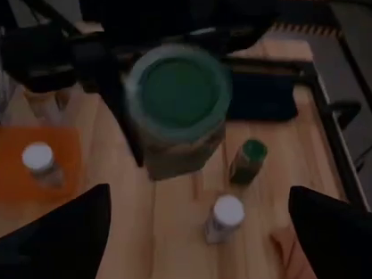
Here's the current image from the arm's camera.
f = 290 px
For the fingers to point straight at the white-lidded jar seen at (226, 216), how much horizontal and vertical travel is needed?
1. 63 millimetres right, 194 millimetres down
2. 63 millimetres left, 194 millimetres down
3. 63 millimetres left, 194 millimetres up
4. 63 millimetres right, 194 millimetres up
1
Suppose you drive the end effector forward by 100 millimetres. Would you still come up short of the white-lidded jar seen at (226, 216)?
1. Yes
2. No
1
